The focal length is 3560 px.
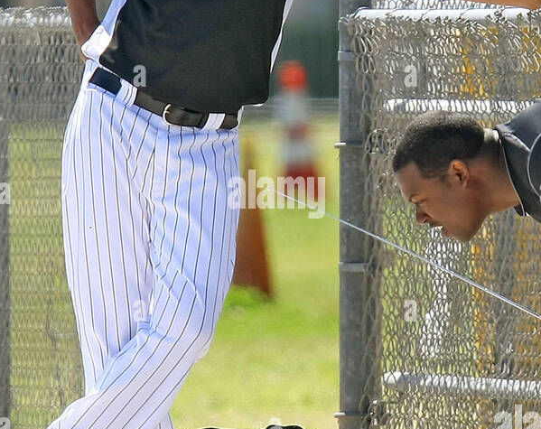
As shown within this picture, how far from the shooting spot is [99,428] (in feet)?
31.1

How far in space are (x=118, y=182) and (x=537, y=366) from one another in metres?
1.84

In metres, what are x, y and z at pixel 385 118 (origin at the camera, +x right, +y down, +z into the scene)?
(0.37, -0.31, 11.63)

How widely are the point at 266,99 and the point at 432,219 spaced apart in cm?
143

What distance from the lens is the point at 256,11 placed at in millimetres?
9558

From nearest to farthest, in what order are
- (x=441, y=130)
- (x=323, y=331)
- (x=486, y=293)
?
1. (x=441, y=130)
2. (x=486, y=293)
3. (x=323, y=331)

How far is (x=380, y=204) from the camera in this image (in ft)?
38.5

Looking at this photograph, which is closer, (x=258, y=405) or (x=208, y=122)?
(x=208, y=122)

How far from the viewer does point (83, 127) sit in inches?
382

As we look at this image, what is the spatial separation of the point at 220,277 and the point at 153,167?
0.36 metres

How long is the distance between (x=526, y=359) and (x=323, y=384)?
326 inches

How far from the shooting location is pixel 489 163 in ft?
27.4

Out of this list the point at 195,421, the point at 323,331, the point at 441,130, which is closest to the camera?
the point at 441,130

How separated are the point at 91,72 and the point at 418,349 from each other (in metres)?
2.23

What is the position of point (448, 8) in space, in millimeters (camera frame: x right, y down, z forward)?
(613, -709, 12277)

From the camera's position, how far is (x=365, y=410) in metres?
11.8

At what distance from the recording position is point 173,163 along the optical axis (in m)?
9.54

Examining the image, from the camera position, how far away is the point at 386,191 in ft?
38.3

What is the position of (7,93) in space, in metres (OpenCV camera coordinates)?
(-0.93, -0.43, 12.65)

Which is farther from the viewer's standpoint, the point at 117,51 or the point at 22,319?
the point at 22,319

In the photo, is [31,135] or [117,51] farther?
[31,135]

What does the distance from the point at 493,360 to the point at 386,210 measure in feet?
2.52

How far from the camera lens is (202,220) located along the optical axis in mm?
9602
